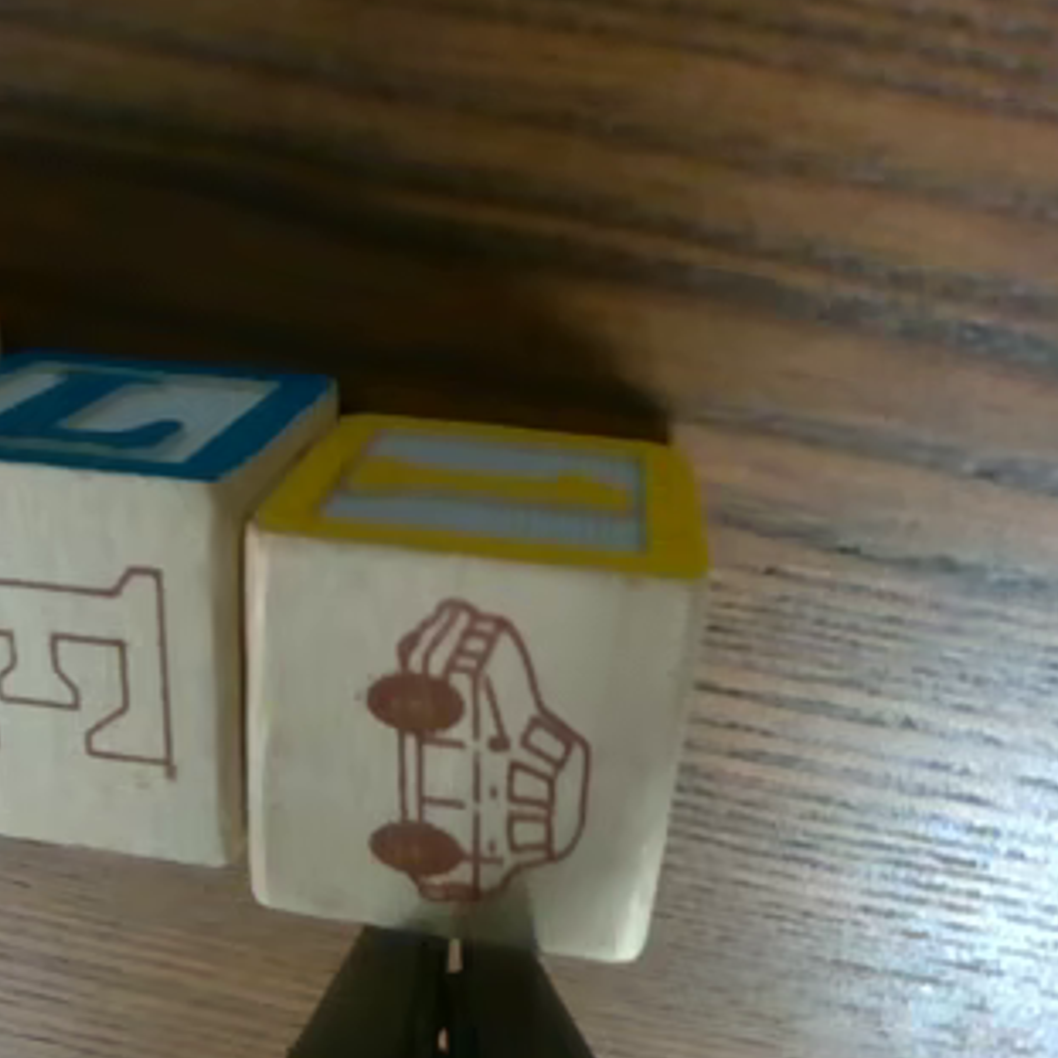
> To set a block down between the yellow-topped end block seen at x=474, y=556 and the blue-faced block seen at x=45, y=488 in the image, which side of the yellow-topped end block seen at x=474, y=556 should it go on, left or right?
Left
> If the yellow-topped end block seen at x=474, y=556 is to end up where the blue-faced block seen at x=45, y=488 is now, must it go right or left in the camera view?
Left
